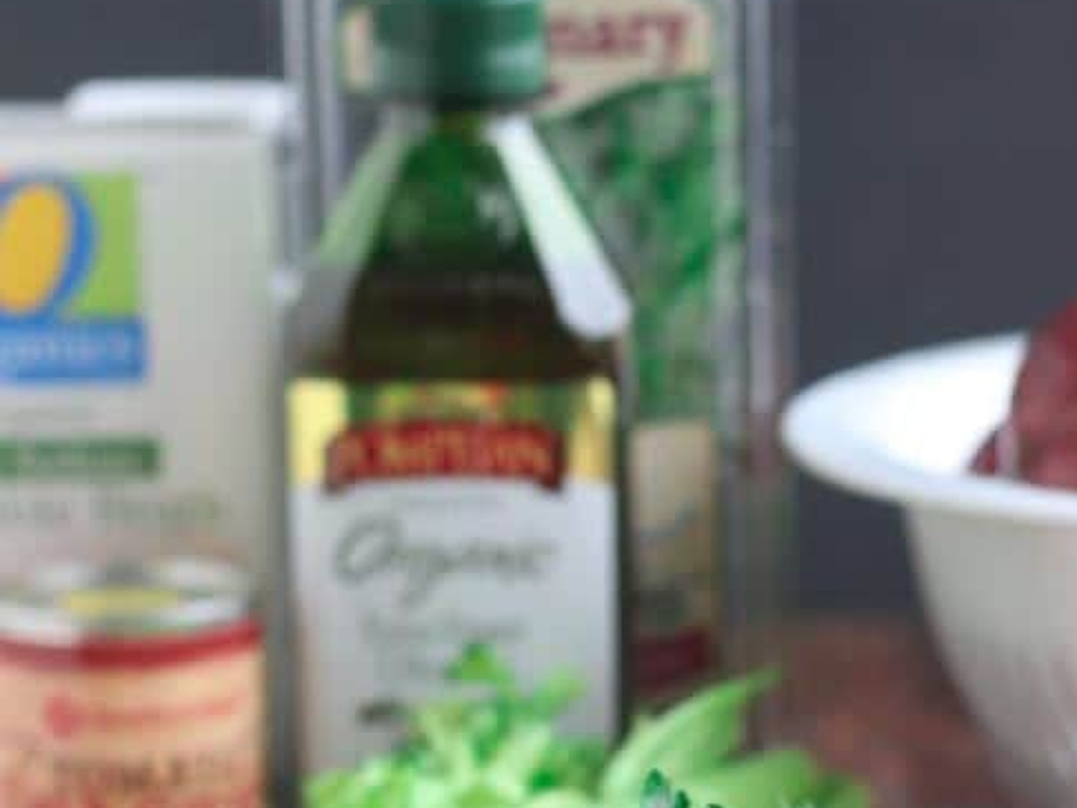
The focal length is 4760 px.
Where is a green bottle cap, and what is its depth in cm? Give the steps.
Position in the image: (458, 43)
Opposite edges: (371, 38), (545, 47)
Size in the image = √((545 − 371)² + (47 − 38)²) = 174 px
Real size ≈ 3.4 cm
Depth = focal length × real size ÷ size in the image = 4760 × 3.4 ÷ 174 = 93.0 cm
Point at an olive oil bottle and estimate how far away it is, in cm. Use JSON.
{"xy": [451, 391], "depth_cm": 94.4}
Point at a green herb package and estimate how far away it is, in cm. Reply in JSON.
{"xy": [616, 147], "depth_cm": 100.7}
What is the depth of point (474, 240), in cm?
94.6
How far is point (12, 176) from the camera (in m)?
0.969
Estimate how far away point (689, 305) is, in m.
1.011
